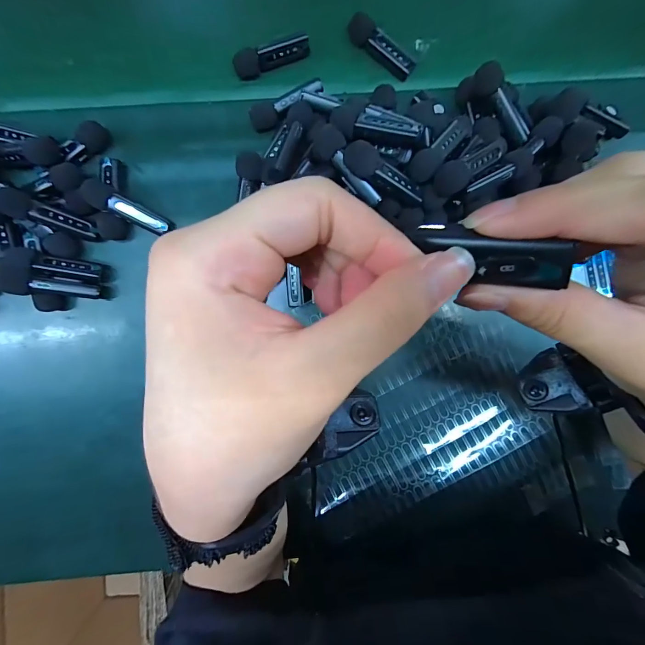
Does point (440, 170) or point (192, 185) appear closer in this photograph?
point (440, 170)

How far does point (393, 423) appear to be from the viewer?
0.994 feet

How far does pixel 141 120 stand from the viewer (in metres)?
0.29

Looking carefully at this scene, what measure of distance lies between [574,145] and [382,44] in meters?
0.18

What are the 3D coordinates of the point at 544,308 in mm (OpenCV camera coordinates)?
(61, -4, 94)

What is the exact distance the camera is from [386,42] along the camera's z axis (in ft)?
0.96

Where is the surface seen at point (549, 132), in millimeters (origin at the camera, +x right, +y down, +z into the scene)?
(177, -148, 265)

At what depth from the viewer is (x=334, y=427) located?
140 millimetres

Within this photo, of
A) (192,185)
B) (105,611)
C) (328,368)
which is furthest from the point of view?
(105,611)

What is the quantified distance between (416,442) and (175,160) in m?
0.32

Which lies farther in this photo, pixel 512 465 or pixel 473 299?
pixel 512 465

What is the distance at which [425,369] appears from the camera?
29.5 centimetres

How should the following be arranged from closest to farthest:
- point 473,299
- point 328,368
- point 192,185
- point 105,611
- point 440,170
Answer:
point 328,368 → point 473,299 → point 440,170 → point 192,185 → point 105,611

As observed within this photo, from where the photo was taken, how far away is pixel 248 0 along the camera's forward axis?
353 mm

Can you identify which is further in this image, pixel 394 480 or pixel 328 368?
pixel 394 480

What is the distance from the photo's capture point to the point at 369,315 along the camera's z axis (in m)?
0.08

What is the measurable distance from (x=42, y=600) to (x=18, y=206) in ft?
2.42

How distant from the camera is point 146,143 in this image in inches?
11.32

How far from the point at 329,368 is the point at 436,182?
200 millimetres

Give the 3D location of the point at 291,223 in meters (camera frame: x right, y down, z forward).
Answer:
(-0.008, -0.024, 0.083)

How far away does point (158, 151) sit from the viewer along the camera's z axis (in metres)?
0.29

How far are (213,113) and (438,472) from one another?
1.207ft

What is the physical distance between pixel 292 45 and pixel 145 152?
15.5 cm
